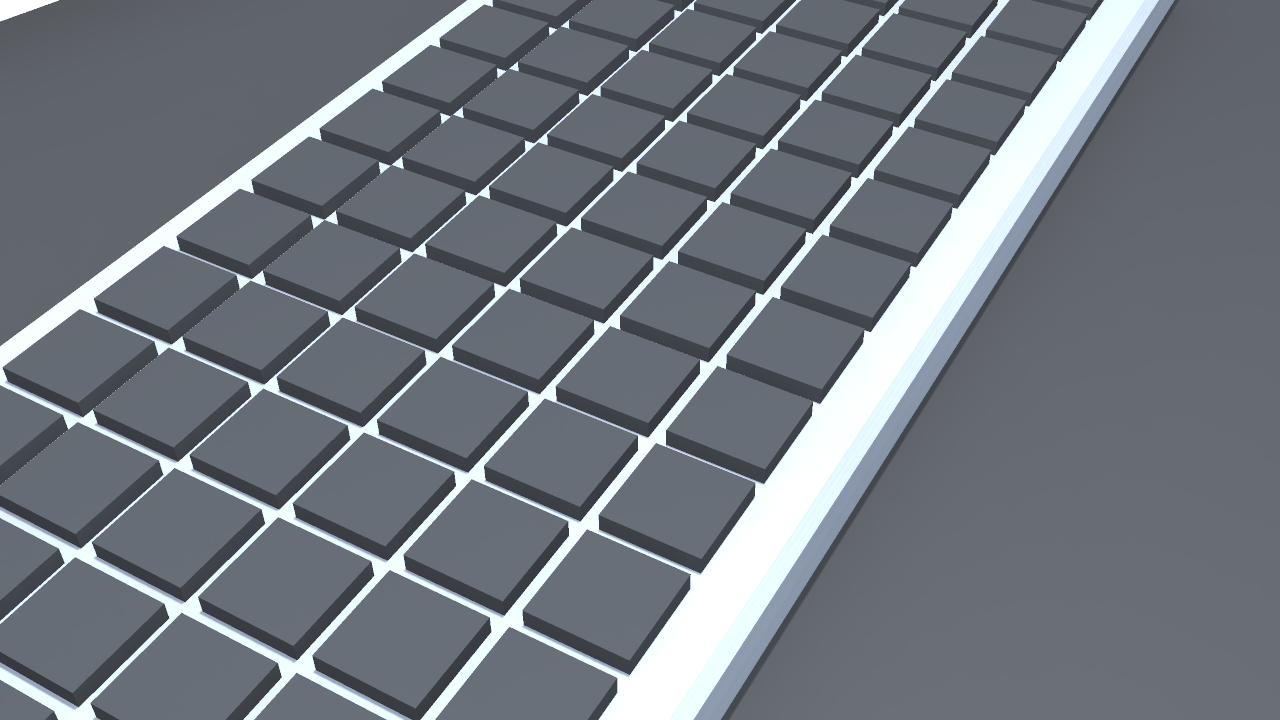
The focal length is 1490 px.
- Give me the depth of the point at (1204, 428). Tell me briefly.
- Depth: 24.0 cm.
- Now find how far the point at (575, 426) is from the point at (709, 587). Tell me briefly.
- 3.4 cm
- How far is the point at (723, 182) from me, looking through this camera? Tell me briefly.
- Somewhere near 26.4 cm.
- distance camera the point at (575, 426)
Tell me briefly.
- About 21.7 cm.
- which one closer to camera, the point at (139, 610) or the point at (522, 45)? Tell me briefly.
- Closer: the point at (139, 610)
- In terms of distance to the camera, which is greater: the point at (642, 238) or the point at (709, 587)? Answer in a sentence.
- The farther one is the point at (642, 238).
